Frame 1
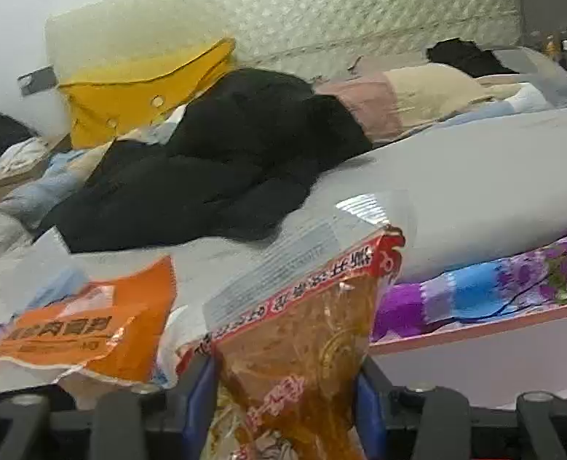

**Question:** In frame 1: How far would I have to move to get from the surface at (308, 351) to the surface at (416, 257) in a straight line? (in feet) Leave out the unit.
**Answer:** 2.0

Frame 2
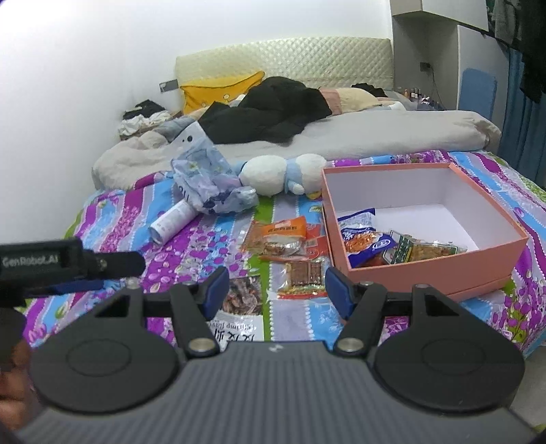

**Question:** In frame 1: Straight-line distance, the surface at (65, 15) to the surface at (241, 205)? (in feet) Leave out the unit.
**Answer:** 4.8

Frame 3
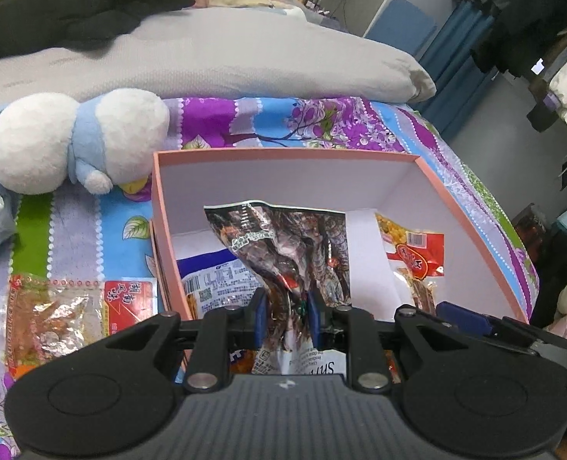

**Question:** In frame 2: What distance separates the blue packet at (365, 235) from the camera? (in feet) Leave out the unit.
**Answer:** 1.5

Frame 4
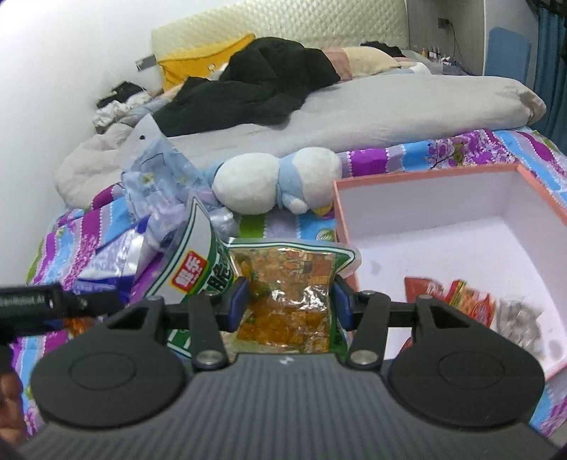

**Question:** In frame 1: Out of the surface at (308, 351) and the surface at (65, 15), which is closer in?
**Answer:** surface at (308, 351)

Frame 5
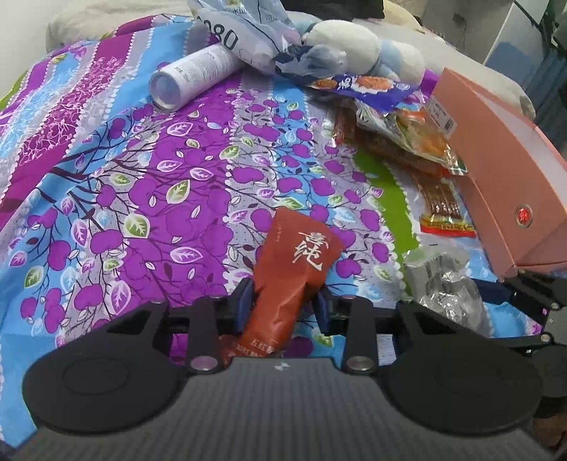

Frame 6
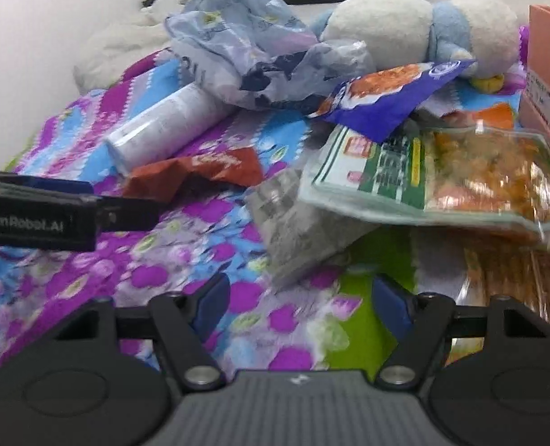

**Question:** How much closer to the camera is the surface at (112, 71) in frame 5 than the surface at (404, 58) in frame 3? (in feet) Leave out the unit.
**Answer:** 1.5

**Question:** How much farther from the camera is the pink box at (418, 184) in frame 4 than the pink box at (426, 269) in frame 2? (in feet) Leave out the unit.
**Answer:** 0.2

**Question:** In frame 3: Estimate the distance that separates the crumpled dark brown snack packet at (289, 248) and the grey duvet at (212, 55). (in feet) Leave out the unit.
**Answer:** 1.4

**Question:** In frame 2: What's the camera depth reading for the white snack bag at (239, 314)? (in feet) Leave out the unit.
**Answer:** 1.2

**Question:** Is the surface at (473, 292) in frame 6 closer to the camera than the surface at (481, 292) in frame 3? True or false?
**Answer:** true

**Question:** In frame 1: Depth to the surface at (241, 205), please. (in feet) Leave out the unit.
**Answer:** 3.0

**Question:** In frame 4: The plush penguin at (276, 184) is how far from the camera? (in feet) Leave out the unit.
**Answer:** 1.4

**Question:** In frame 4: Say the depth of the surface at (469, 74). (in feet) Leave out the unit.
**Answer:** 4.3

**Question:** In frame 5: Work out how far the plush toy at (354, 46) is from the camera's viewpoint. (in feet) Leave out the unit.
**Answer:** 1.1

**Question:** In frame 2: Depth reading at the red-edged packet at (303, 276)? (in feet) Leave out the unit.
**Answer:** 1.4

